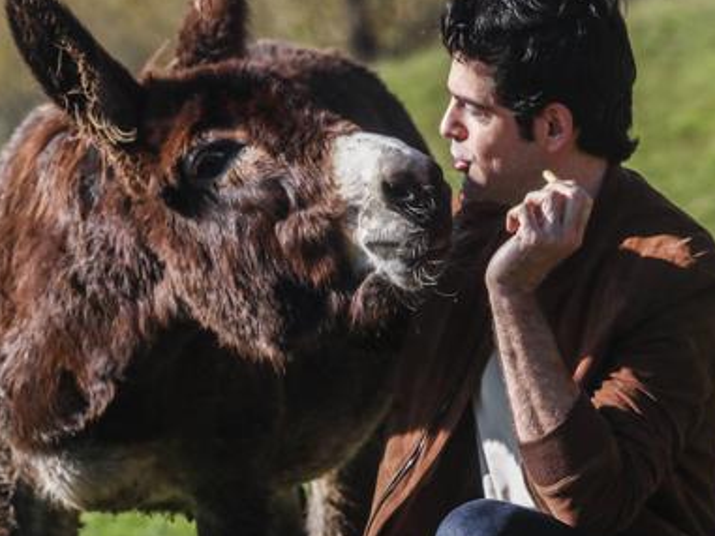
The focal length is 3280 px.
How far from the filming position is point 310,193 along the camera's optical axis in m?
7.57

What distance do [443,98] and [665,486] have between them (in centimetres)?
3535

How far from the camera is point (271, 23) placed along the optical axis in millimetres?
63693

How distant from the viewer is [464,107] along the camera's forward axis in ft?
22.8

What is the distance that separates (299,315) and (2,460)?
1563mm

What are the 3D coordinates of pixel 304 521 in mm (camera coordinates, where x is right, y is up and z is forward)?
(-180, -870, 11224)

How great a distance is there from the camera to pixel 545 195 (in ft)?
20.7

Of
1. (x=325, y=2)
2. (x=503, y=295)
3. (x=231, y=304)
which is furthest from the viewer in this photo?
(x=325, y=2)

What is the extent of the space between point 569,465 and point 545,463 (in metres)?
0.06

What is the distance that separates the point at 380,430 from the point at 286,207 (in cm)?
258

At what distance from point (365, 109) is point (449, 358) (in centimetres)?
318

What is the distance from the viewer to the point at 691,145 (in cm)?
3821

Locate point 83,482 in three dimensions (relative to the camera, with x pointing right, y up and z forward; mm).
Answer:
(-701, -549, 8393)

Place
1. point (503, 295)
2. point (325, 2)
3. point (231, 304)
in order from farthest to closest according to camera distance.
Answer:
1. point (325, 2)
2. point (231, 304)
3. point (503, 295)

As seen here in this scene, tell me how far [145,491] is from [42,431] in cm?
44

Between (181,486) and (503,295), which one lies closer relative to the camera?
(503,295)

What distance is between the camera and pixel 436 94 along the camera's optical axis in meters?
42.1

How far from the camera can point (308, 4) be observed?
194ft

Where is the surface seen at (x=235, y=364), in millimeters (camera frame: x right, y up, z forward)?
(-316, -251, 8505)

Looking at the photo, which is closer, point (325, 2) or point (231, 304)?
point (231, 304)

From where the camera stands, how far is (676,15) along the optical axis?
152 feet

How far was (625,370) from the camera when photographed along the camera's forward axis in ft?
21.4

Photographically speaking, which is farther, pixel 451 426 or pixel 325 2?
pixel 325 2
